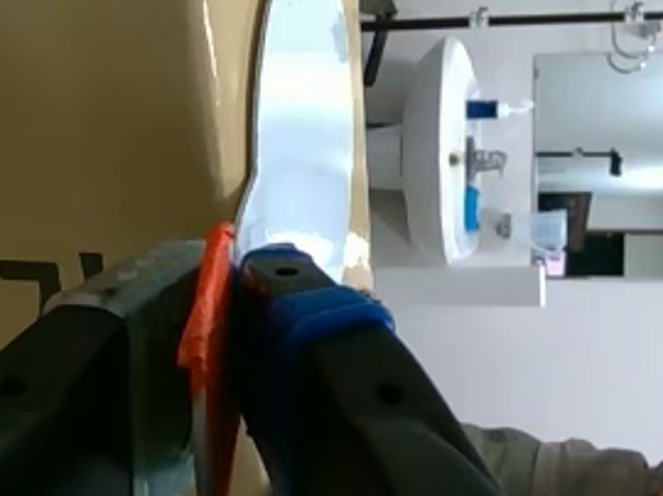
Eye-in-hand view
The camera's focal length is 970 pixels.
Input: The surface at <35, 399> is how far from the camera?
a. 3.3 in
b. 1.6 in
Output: a
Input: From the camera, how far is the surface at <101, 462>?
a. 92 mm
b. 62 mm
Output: a
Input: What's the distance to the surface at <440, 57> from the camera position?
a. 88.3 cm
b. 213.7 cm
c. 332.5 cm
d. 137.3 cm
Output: b
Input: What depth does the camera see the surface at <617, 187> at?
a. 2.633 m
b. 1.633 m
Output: a
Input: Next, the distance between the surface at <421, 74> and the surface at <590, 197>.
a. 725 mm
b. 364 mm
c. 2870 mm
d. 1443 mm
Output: a
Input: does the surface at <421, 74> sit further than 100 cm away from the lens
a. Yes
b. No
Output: a
